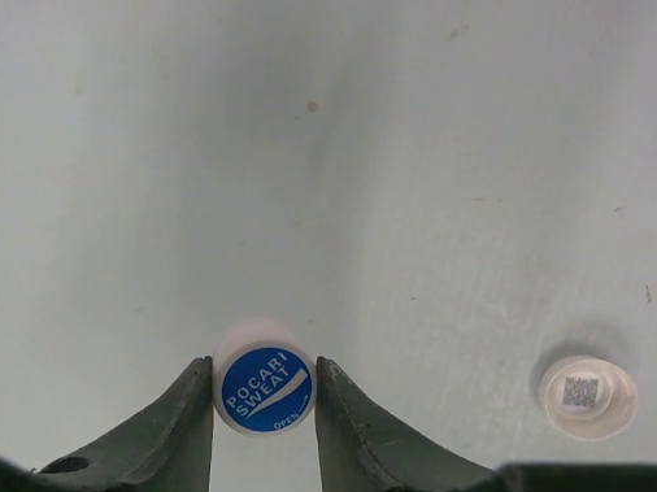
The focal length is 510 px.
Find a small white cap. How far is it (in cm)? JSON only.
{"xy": [588, 396], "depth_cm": 18.5}
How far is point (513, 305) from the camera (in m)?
0.195
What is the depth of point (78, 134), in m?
0.226
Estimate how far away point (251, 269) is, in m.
0.216
